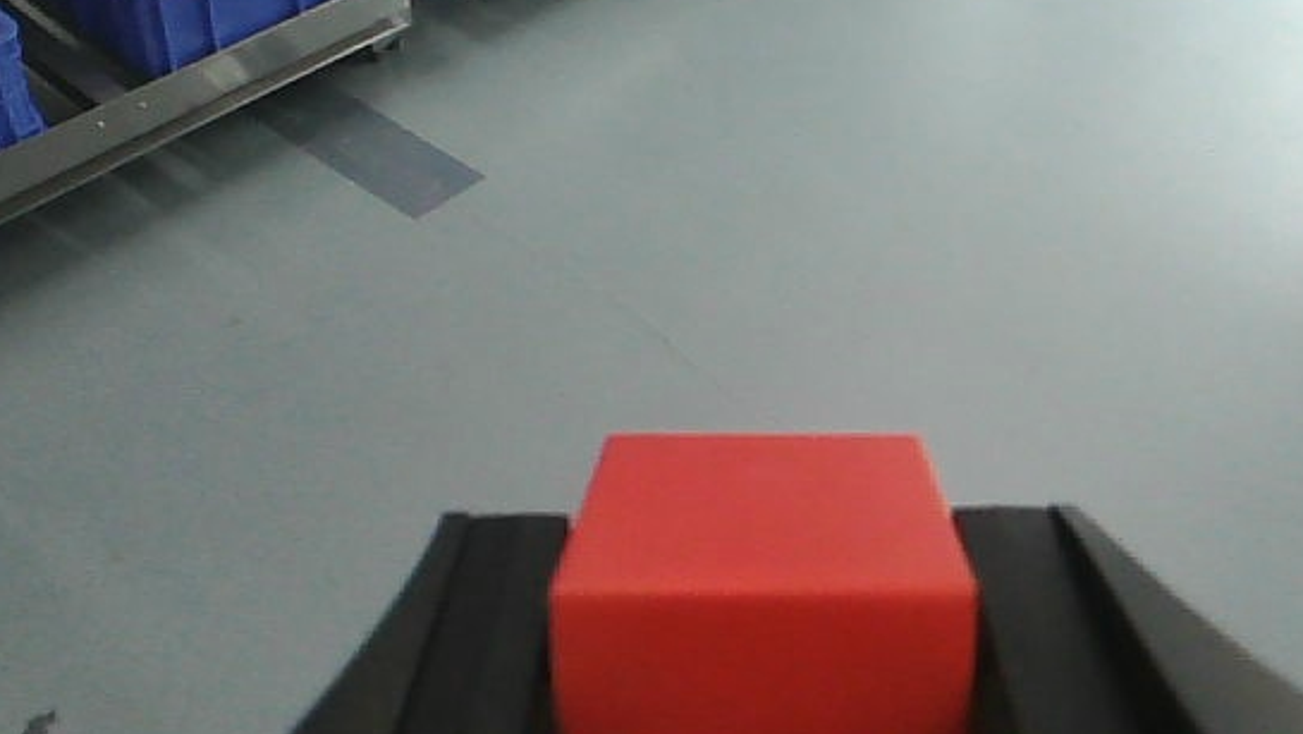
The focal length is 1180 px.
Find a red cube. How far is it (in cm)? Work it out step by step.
Location: (768, 601)
Opposite edges: (553, 658), (974, 658)
Apparent span = 974 - 553 = 421 px
Actual span ≈ 3.7 cm
Depth = focal length × actual span / apparent span = 1180 × 3.7 / 421 = 10.4 cm
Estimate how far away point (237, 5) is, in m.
1.560
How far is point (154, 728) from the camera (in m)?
1.112
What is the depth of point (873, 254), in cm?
165.5
